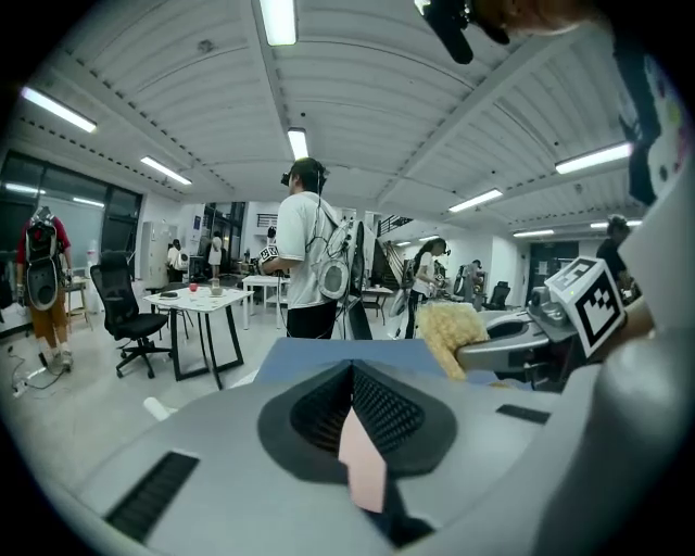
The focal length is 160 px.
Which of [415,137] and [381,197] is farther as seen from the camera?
[381,197]

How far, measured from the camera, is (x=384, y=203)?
3745mm

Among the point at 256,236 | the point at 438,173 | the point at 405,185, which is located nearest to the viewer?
the point at 438,173

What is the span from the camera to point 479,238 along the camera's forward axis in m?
3.71

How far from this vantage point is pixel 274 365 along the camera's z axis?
15.46 inches

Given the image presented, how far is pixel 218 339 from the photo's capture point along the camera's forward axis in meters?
1.74

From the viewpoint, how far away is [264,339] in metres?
2.01

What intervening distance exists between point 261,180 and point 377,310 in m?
3.80

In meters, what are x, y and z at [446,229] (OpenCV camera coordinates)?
(3.163, -1.511, 4.582)

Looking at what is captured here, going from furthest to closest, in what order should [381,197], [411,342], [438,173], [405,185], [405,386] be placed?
[381,197] > [405,185] > [438,173] > [411,342] > [405,386]

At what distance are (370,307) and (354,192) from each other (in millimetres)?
2609

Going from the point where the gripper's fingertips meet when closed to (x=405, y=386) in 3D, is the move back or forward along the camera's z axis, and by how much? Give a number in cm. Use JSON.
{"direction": "back", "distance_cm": 4.2}

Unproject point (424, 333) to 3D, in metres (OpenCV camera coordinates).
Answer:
(0.095, 0.069, 0.183)

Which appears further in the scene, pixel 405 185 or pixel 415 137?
pixel 405 185

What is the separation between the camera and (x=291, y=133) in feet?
4.51

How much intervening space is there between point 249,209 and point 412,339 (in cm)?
516.6

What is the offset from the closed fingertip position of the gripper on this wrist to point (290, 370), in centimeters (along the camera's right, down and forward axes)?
(-15.5, 19.2, 27.2)

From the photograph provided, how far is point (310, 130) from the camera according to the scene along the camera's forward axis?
1.71 meters

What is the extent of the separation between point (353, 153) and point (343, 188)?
3.864ft

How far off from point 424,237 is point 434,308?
16.795ft

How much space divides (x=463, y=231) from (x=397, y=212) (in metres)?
2.19

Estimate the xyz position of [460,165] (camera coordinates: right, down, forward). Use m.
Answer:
(1.767, -1.733, 1.926)

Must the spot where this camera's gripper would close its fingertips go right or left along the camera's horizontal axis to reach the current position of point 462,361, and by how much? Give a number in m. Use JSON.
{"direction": "right", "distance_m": 0.122}

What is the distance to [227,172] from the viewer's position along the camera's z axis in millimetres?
2511

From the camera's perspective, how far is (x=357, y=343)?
58.4 centimetres

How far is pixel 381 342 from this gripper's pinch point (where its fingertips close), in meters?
0.55
